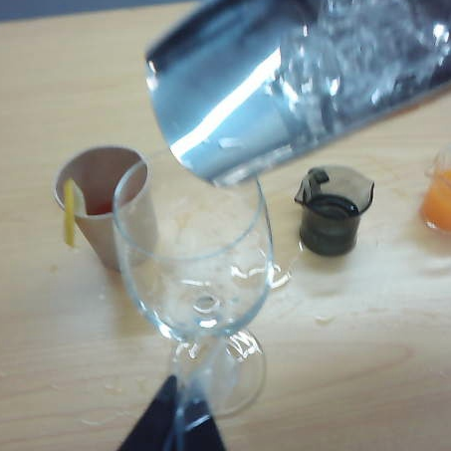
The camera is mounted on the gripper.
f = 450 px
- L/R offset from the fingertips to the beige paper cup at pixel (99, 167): 10.0 cm to the left
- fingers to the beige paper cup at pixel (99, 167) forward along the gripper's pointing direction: 28.4 cm
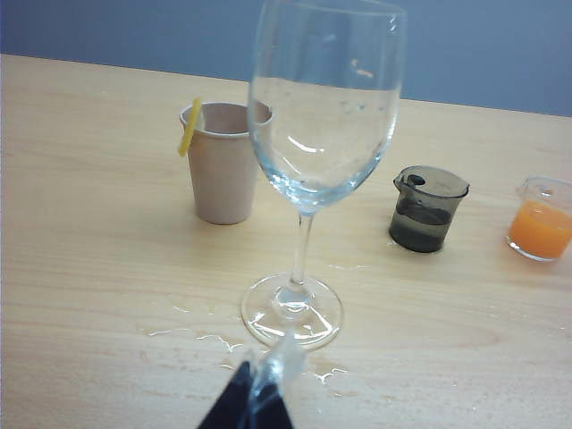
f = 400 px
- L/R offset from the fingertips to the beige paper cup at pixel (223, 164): 5.0 cm to the left
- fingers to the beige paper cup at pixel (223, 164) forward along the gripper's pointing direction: 24.4 cm
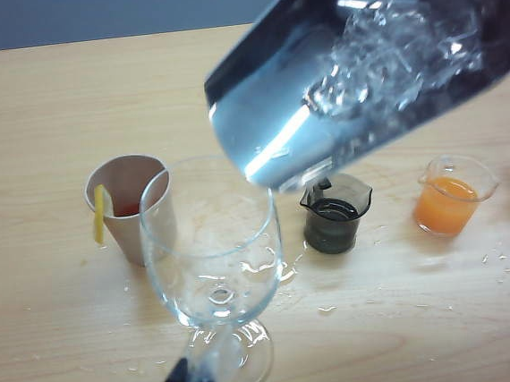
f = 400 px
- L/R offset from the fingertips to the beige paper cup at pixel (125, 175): 9.3 cm to the left
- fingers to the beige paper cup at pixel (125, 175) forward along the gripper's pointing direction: 28.6 cm
